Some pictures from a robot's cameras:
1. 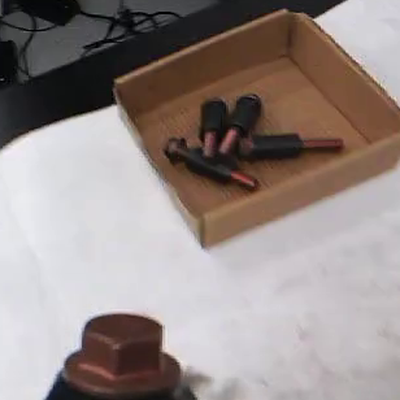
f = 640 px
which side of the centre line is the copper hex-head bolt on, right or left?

left

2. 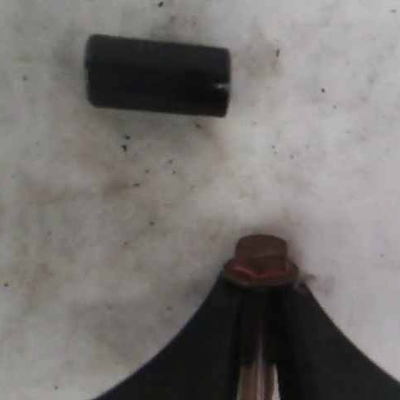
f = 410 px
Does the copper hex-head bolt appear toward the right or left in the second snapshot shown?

right

